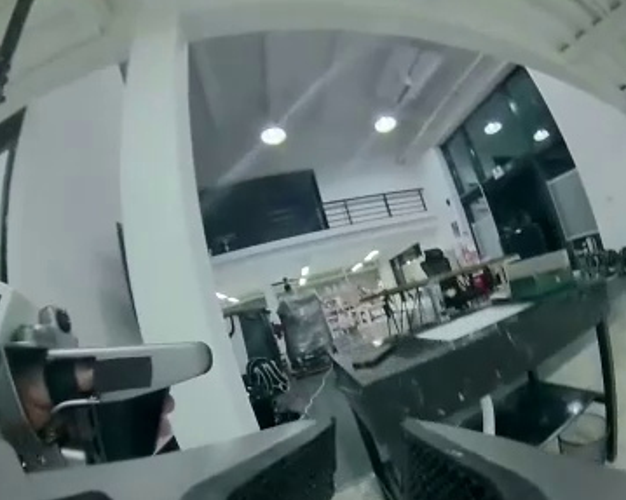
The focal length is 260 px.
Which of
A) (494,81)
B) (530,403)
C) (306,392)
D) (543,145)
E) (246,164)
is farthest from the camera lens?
(246,164)

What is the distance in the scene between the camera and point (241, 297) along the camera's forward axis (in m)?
6.339

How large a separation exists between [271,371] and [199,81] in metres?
4.848

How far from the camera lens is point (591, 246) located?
307.7cm

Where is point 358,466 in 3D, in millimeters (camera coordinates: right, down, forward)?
(164, 968, 925)

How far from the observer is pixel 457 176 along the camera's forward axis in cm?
672.2

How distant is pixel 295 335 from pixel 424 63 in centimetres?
575.8

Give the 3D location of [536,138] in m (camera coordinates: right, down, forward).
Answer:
(4.293, -2.464, 3.957)

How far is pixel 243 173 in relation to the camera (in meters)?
7.038

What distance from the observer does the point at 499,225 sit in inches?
213.24

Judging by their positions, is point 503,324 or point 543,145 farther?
point 543,145

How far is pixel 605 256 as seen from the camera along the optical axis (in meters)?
2.606

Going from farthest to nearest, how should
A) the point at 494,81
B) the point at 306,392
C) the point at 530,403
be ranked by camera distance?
the point at 494,81 > the point at 306,392 > the point at 530,403

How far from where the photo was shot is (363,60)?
452.4cm

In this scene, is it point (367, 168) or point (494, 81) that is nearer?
point (494, 81)

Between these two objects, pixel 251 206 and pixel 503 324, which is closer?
pixel 503 324

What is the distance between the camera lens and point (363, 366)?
621 millimetres

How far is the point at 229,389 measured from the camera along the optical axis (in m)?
0.751

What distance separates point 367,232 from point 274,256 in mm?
2513

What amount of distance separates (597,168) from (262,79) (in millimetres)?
5982

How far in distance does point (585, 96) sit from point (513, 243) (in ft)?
10.235

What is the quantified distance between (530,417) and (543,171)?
213.88 inches

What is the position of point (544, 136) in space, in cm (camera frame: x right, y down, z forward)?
(431.7, -243.7, 374.1)
